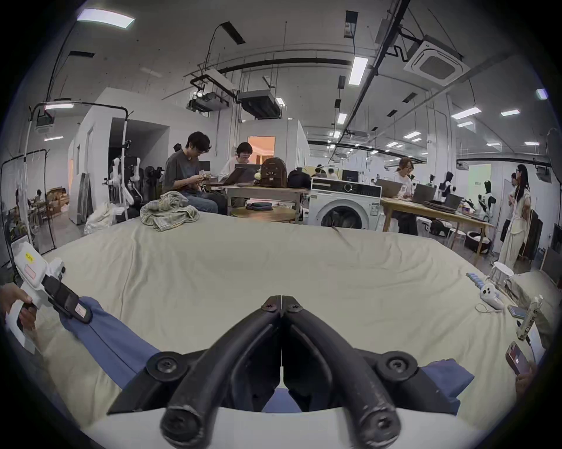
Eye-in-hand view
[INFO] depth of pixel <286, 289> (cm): 37.7
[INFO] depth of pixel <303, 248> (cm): 61.5
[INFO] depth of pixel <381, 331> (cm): 24.1
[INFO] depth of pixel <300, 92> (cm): 528.4
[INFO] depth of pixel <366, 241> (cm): 70.9
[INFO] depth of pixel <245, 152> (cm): 202.4
